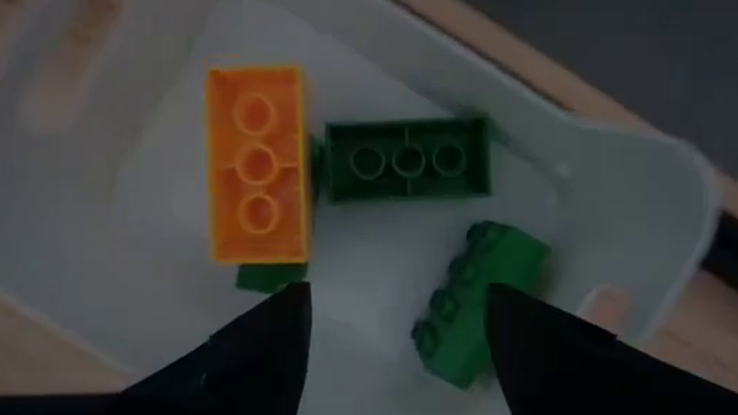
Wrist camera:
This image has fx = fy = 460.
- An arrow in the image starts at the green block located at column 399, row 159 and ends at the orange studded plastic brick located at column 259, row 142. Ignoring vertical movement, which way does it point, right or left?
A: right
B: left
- B
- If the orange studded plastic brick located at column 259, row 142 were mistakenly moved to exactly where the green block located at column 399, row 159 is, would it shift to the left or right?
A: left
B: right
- B
